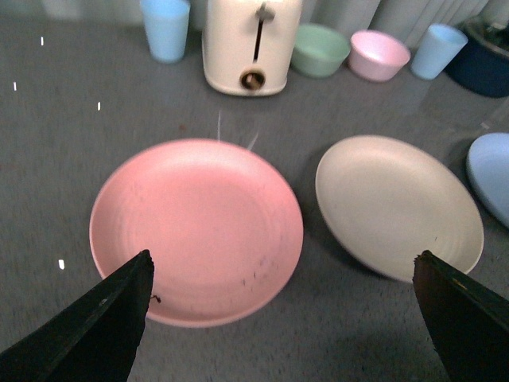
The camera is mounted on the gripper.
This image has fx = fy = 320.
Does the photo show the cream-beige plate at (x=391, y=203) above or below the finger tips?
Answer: above
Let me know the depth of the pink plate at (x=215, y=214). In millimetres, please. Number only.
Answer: 373
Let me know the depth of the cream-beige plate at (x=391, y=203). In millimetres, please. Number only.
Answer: 420
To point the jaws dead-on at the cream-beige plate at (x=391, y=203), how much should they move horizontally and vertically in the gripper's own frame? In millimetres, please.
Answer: right: 174 and down: 149
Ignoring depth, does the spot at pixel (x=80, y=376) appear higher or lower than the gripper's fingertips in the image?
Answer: lower
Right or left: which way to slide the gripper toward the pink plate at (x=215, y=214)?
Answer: left
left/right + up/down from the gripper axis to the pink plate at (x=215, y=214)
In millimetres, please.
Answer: left: 54 and down: 136
